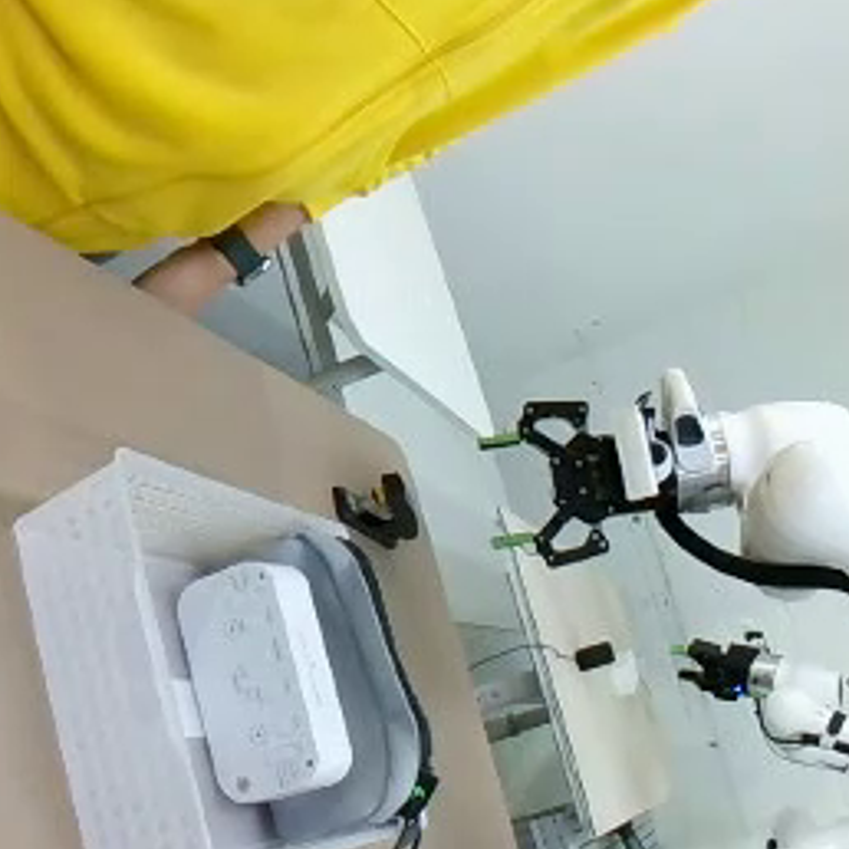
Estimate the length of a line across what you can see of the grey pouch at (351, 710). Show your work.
Physical size ~ 17.9 cm
Edges: (347, 540), (354, 829)
Apparent size = sqrt((354 - 347)**2 + (829 - 540)**2) = 289 px
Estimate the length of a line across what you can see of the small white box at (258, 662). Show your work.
Physical size ~ 13.6 cm
Edges: (235, 568), (291, 795)
Apparent size = sqrt((291 - 235)**2 + (795 - 568)**2) = 234 px
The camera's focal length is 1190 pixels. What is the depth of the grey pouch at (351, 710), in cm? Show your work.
Depth = focal length * physical size / apparent size = 1190 * 17.9 / 289 = 73.7 cm
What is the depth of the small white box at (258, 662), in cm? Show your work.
Depth = focal length * physical size / apparent size = 1190 * 13.6 / 234 = 69.2 cm
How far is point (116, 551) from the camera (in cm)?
54.9
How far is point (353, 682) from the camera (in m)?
0.712
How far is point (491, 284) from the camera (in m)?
3.346
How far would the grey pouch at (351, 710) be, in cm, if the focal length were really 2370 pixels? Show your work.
Depth = focal length * physical size / apparent size = 2370 * 17.9 / 289 = 146.8 cm
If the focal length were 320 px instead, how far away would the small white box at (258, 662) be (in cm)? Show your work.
Depth = focal length * physical size / apparent size = 320 * 13.6 / 234 = 18.6 cm
